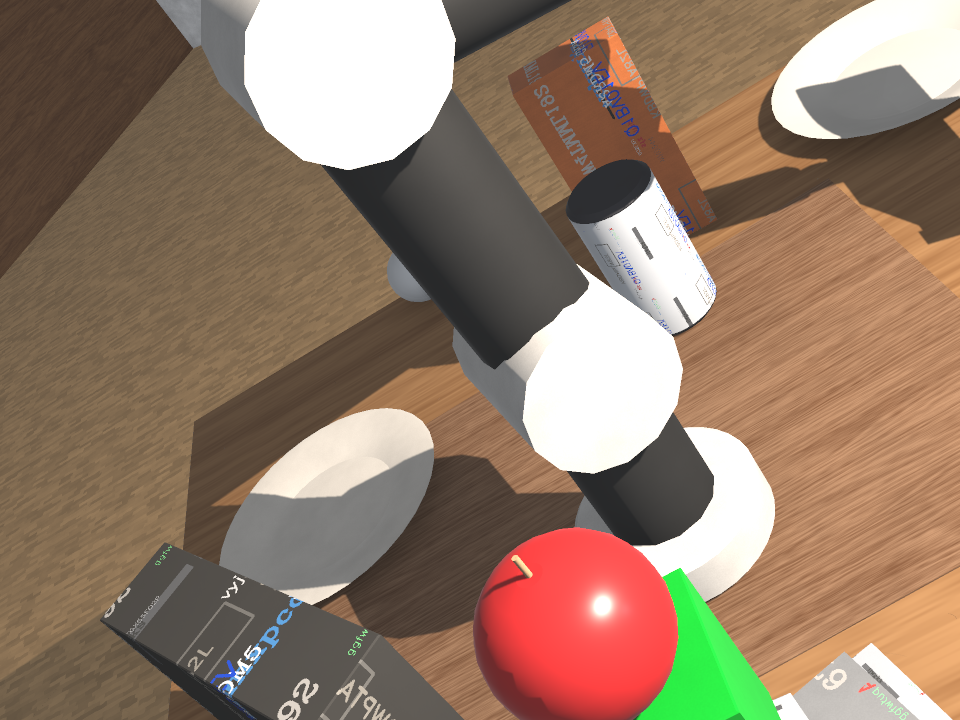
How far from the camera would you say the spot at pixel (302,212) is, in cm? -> approx. 321.2 cm
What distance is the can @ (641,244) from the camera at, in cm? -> approx. 82.6 cm
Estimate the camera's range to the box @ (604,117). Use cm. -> approx. 89.7 cm
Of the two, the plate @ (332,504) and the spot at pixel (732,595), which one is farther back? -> the plate @ (332,504)
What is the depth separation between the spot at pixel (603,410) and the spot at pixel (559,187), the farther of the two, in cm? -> approx. 195.1 cm
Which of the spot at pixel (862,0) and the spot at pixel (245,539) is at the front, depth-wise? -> the spot at pixel (245,539)
